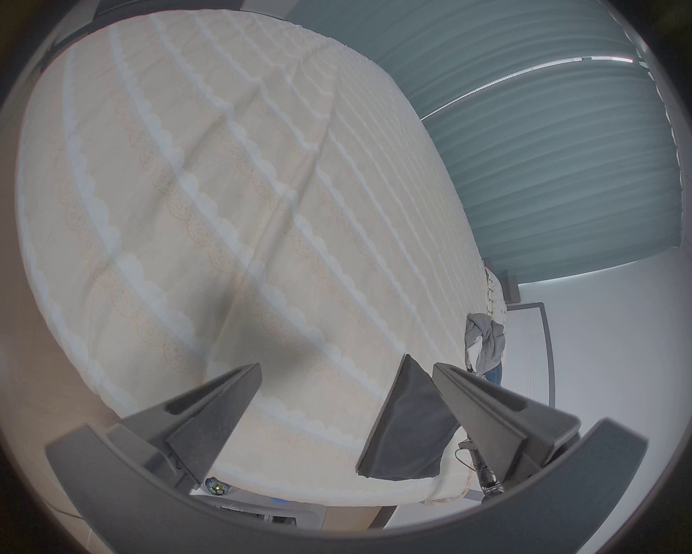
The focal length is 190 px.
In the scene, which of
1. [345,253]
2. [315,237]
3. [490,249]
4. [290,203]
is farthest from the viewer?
[490,249]

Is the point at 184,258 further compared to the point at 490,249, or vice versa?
the point at 490,249

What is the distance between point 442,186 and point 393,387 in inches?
31.82

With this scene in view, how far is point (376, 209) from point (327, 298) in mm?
179

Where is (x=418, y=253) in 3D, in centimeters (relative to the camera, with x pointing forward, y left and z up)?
(38.0, -15.5, 5.2)

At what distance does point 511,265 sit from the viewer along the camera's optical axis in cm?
139.9

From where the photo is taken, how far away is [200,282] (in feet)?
0.392

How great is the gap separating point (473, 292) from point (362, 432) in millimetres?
828

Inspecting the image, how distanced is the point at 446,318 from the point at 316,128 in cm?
49.9

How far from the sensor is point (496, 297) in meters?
1.087

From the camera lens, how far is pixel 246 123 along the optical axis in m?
0.154

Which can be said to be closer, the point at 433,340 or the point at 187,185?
the point at 187,185

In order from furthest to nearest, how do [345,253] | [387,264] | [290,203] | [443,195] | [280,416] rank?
[443,195] > [387,264] > [345,253] > [290,203] > [280,416]

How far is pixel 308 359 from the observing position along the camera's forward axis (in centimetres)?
17.2

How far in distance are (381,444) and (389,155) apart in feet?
1.763

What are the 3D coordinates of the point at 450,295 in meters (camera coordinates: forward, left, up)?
(0.501, -0.306, -0.053)

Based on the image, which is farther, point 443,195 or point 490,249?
point 490,249

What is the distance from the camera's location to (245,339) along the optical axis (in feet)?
0.447

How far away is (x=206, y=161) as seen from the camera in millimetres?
126

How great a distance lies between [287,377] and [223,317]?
77mm

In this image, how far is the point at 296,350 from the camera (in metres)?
0.165

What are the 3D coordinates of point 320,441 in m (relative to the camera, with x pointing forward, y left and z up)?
(0.158, 0.027, -0.174)

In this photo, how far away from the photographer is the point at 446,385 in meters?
0.076
